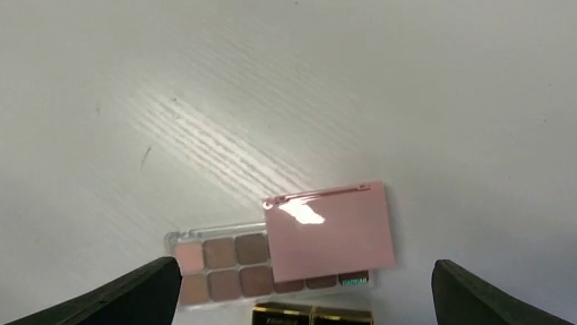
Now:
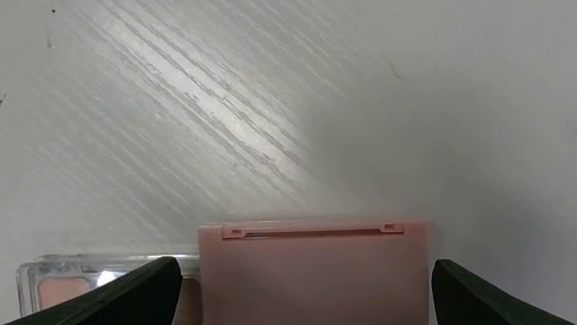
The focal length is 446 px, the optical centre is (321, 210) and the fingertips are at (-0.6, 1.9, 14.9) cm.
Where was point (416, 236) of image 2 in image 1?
[378, 189]
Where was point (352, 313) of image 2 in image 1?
[348, 235]
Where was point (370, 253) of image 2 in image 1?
[354, 201]
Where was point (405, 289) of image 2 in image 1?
[375, 218]
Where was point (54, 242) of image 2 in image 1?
[183, 221]
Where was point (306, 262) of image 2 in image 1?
[320, 210]
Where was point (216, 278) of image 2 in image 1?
[274, 227]
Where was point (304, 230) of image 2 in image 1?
[317, 194]
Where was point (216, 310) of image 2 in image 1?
[275, 245]
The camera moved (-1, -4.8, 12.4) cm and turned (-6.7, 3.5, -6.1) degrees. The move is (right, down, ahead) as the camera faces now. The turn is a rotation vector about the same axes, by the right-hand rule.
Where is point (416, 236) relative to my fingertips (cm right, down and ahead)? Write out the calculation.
Match in image 1: (378, 189)
Lens distortion: small
Without the rotation = (378, 189) rotated by (6.7, -3.5, 6.1) degrees = (356, 141)
Disparity in y = 141 - 236 = -95 px
Pixels from centre = 141 - 210 = -69 px
Depth = (focal length × move down - pixels from centre × move ahead) / disparity = (446 × (-4.8) - (-69) × 12.4) / (-95) = (-2140.8 - (-855.6)) / (-95) = -1285.2 / (-95) = 13.5 cm
Right of the camera = (x - centre x) × depth / focal length = (416 - 321) × 13.5 / 446 = 2.9 cm
Down from the camera = (y - centre y) × depth / focal length = (236 - 210) × 13.5 / 446 = 0.8 cm
Offset = (right, down, depth) - fingertips = (2.9, 0.8, 13.5) - (-0.6, 1.9, 14.9) = (3.5, -1.1, -1.4) cm
Between the fingers? no
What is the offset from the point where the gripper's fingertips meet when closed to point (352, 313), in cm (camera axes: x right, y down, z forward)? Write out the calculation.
Match in image 1: (348, 235)
Lens distortion: small
Without the rotation = (348, 235) rotated by (6.7, -3.5, 6.1) degrees = (321, 184)
Disparity in y = 184 - 313 = -129 px
Pixels from centre = 184 - 210 = -26 px
Depth = (focal length × move down - pixels from centre × move ahead) / disparity = (446 × (-4.8) - (-26) × 12.4) / (-129) = (-2140.8 - (-322.4)) / (-129) = -1818.4 / (-129) = 14.1 cm
Right of the camera = (x - centre x) × depth / focal length = (352 - 321) × 14.1 / 446 = 1.0 cm
Down from the camera = (y - centre y) × depth / focal length = (313 - 210) × 14.1 / 446 = 3.3 cm
Offset = (right, down, depth) - fingertips = (1.0, 3.3, 14.1) - (-0.6, 1.9, 14.9) = (1.6, 1.4, -0.8) cm
Between the fingers? yes
